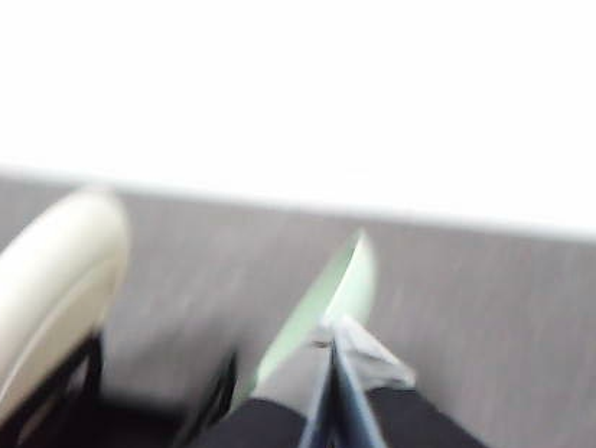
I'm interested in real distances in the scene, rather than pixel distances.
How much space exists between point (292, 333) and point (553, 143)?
42.0 cm

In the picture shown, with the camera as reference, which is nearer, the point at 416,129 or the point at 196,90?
the point at 416,129

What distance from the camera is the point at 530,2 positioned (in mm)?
659

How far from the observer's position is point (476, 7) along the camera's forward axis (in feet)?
2.223

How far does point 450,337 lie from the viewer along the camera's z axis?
1.867ft

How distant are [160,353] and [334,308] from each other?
0.971ft

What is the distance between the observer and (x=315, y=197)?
832 mm

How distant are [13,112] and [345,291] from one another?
2.443 feet

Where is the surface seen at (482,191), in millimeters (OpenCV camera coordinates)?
(219, -39, 760)

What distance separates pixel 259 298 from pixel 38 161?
47.0cm

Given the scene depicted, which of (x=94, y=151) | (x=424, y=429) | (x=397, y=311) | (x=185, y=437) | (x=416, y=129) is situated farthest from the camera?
(x=94, y=151)

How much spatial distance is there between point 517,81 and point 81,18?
0.531 metres

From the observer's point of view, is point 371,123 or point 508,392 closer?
point 508,392

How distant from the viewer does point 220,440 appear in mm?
86

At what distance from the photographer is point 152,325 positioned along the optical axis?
1.957 ft

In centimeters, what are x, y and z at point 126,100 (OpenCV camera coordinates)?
(-22.1, -16.0, 85.2)

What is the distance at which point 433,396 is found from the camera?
502 millimetres

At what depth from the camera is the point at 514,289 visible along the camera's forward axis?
636mm

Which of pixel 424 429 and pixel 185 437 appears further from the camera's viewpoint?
pixel 185 437

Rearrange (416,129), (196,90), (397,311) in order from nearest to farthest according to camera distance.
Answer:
1. (397,311)
2. (416,129)
3. (196,90)

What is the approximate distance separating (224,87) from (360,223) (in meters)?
0.237

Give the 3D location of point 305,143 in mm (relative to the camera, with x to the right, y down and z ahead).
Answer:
(9, -100, 805)

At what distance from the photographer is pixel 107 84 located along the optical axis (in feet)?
2.789
